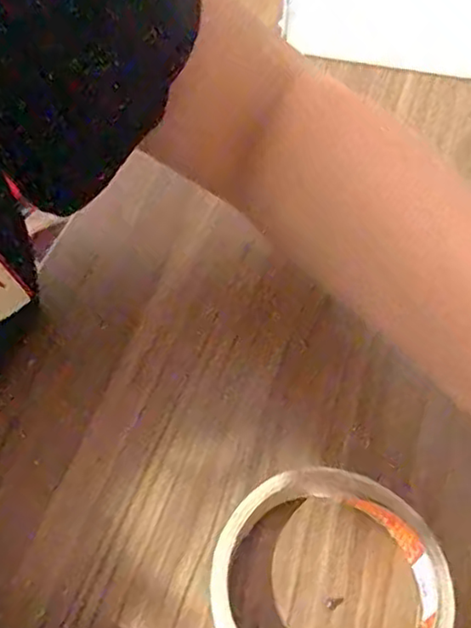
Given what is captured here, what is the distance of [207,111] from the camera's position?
28.0 centimetres

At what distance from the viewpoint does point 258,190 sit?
280 millimetres

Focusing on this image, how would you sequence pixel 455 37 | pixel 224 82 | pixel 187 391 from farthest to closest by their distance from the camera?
pixel 455 37 > pixel 187 391 > pixel 224 82

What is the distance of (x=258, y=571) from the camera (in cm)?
24.5

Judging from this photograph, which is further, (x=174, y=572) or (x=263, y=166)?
(x=263, y=166)

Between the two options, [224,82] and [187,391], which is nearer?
[224,82]

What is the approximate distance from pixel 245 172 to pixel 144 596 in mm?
177

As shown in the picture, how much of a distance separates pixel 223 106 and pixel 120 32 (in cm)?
5.1

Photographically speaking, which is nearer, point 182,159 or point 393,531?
point 393,531

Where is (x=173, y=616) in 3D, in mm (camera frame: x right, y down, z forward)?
(-23, 115, 239)

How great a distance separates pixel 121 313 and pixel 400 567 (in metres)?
0.18

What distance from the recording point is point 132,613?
24.0 centimetres

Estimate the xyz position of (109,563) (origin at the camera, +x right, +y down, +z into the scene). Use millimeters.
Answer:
(-50, 100, 256)

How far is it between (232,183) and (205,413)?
0.10 metres

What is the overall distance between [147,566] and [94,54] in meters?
0.19

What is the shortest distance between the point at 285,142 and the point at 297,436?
4.94 inches

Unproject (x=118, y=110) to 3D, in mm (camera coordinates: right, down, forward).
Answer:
(-44, -78, 258)

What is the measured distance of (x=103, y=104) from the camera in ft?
0.84

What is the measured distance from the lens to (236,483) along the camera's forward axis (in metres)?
0.27

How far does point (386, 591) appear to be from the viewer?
0.24 m

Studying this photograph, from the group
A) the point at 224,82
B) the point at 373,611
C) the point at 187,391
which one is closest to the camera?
the point at 373,611

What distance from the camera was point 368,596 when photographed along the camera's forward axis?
24.2 centimetres

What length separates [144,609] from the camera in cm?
24.1
